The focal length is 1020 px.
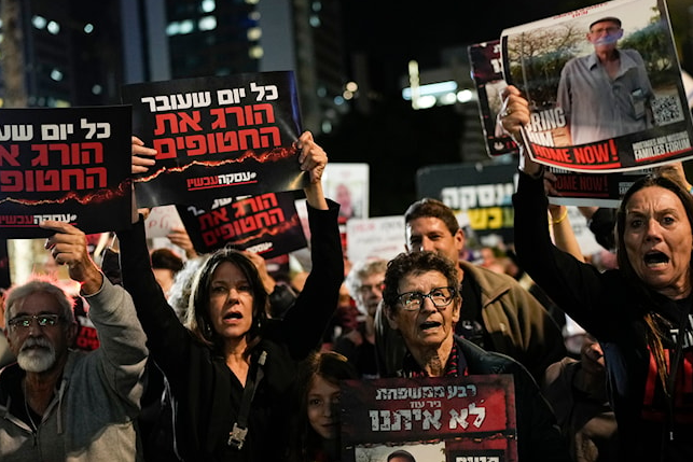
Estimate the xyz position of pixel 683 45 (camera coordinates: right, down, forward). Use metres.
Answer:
(11.32, -6.22, 34.00)

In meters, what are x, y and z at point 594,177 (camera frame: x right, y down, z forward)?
(1.14, -0.25, 4.64)

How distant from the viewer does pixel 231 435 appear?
401 cm

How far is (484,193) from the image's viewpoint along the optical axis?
12.2 meters

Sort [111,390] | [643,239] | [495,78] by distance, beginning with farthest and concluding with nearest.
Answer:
[495,78], [111,390], [643,239]

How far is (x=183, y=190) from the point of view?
4542 mm

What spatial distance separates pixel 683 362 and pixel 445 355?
0.87m

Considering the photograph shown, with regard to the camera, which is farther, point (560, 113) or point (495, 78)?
point (495, 78)

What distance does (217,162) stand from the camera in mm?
4624

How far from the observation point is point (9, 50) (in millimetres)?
20243

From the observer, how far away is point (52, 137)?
4.18 metres

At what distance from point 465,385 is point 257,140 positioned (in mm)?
1749

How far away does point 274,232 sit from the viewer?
22.1ft

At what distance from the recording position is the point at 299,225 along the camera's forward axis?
676 cm

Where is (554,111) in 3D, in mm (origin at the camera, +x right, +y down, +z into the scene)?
(946, -543, 4611)

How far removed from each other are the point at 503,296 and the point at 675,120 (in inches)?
47.4

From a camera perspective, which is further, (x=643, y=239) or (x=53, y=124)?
(x=53, y=124)

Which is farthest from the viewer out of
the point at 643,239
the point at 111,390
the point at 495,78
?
the point at 495,78

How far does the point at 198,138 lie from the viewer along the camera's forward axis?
181 inches

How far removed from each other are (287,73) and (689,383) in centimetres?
234

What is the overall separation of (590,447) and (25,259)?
1653cm

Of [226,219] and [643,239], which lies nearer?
[643,239]

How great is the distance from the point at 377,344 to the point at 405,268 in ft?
4.18
